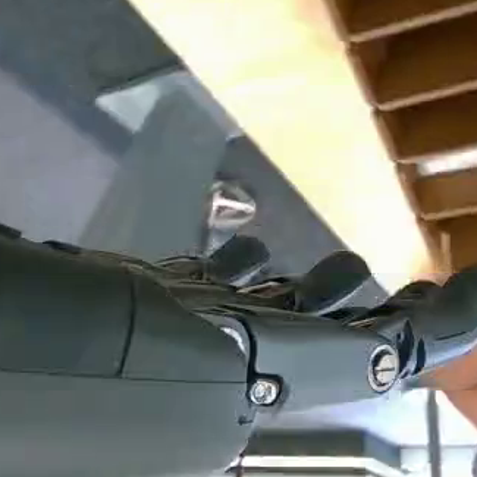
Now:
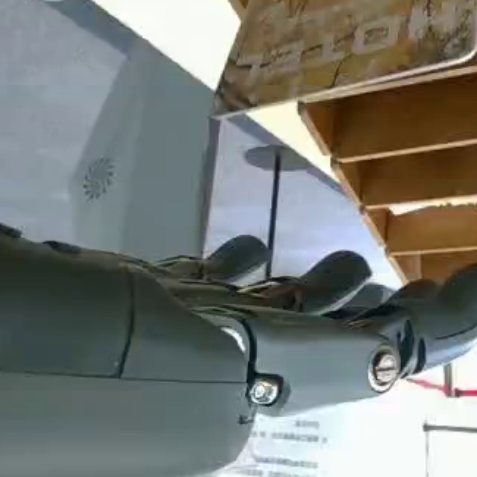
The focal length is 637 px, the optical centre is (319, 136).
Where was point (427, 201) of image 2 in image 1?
[463, 148]
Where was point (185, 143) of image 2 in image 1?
[178, 244]
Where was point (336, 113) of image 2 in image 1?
[377, 69]
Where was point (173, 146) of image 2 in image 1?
[166, 246]
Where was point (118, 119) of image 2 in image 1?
[112, 217]
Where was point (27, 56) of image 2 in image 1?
[23, 158]
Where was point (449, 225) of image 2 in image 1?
out of view
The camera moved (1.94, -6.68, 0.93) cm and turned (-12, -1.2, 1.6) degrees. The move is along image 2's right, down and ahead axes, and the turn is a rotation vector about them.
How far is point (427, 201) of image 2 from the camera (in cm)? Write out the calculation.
Same point in image 1: (463, 148)
Lens distortion: small
With the camera's turn undone = (463, 148) rotated by (12, 1.2, -1.6) degrees = (478, 8)
Shift in y = 8 - 201 = -193 px
Pixels from centre = 8 - 136 = -128 px
Depth = (focal length × move down - pixels from centre × move ahead) / shift = (637 × (-6.68) - (-128) × 0.93) / (-193) = (-4255.16 - (-119.04)) / (-193) = -4136.12 / (-193) = 21.4 cm
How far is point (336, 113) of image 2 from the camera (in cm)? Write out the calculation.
Same point in image 1: (377, 69)
Lens distortion: small
With the camera's turn undone = (377, 69) rotated by (12, 1.2, -1.6) degrees = (390, -73)
Shift in y = -73 - 113 = -186 px
Pixels from centre = -73 - 136 = -209 px
Depth = (focal length × move down - pixels from centre × move ahead) / shift = (637 × (-6.68) - (-209) × 0.93) / (-186) = (-4255.16 - (-194.37)) / (-186) = -4060.79 / (-186) = 21.8 cm
